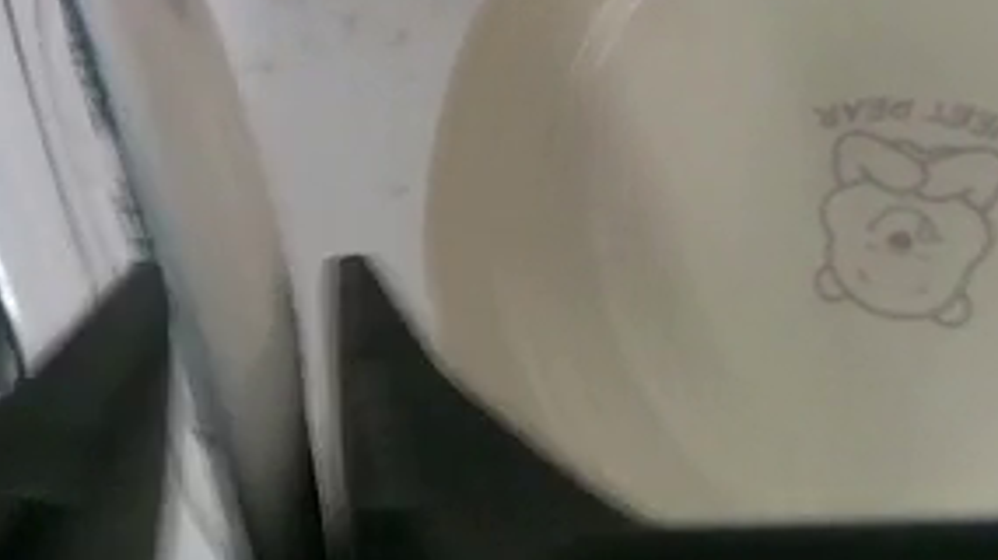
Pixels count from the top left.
Operator: Suppose the planner flips the frame vertically. Which side, left or right, holds the pale plate near (x=929, y=134)?
Robot: right
Operator: Should a rope on the bear drawing near (x=905, y=211) be pulled rightwards to centre it in the frame?
Robot: no
Operator: Which of the image's two halves, left or right, should you print if you want the bear drawing near (x=905, y=211) in the print?
Robot: right
Operator: Should a person facing the camera turn right to look at the pale plate near (x=929, y=134)?
Robot: no
